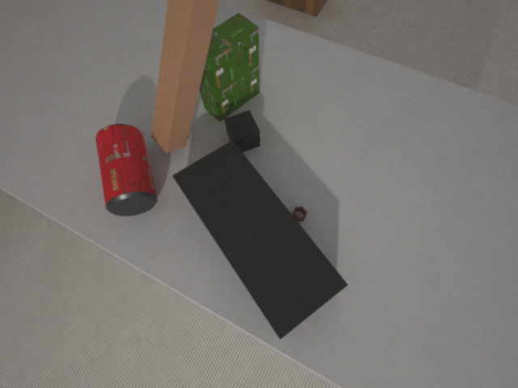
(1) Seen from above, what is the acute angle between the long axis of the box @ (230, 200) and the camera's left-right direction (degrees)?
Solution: 55
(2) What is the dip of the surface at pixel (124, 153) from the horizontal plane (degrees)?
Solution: 21
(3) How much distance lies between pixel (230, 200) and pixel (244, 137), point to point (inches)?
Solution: 4.4
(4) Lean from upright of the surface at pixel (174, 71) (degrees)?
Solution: 29
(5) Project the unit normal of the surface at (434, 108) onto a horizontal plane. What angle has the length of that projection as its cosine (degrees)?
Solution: 90
